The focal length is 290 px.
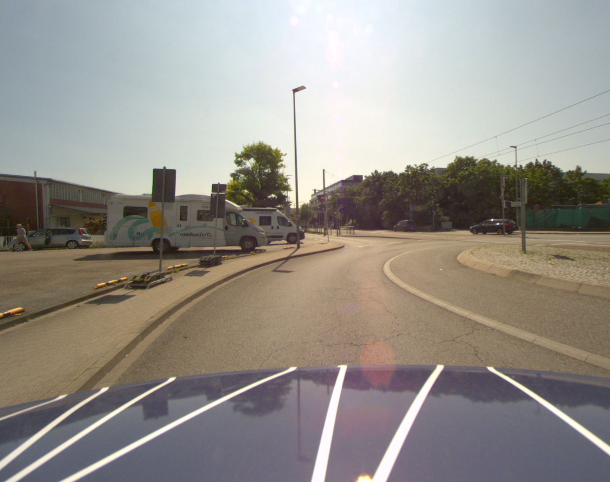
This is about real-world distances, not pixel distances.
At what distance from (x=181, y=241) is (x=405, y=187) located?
38.9 meters

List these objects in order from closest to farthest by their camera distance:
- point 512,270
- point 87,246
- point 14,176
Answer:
point 512,270, point 87,246, point 14,176

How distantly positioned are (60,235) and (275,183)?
25.6 metres

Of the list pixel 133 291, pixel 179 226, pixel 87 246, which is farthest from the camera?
pixel 87 246

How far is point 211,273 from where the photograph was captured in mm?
10110

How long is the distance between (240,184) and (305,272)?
35.5 meters

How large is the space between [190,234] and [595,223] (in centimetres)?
3273

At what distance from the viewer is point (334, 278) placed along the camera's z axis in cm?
852

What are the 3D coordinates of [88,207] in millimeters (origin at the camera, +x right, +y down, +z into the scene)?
(-30628, -4977, 45823)

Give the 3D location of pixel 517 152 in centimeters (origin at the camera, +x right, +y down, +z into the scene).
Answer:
(2296, -950, 2737)

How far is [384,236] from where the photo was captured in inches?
1127

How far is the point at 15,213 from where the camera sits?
126 ft

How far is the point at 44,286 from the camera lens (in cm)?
790

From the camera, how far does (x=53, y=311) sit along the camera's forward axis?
5930 millimetres

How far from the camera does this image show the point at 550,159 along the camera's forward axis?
45.2 meters

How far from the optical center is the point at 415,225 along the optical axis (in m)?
38.7

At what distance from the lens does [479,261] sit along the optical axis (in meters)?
8.19

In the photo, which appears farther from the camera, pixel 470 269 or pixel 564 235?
pixel 564 235

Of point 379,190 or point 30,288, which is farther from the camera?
point 379,190

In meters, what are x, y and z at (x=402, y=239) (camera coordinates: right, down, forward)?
(8.58, -0.17, 23.84)

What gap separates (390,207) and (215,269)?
4624 centimetres

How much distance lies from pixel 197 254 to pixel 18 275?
6121 millimetres

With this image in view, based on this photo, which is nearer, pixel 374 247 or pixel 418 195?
pixel 374 247
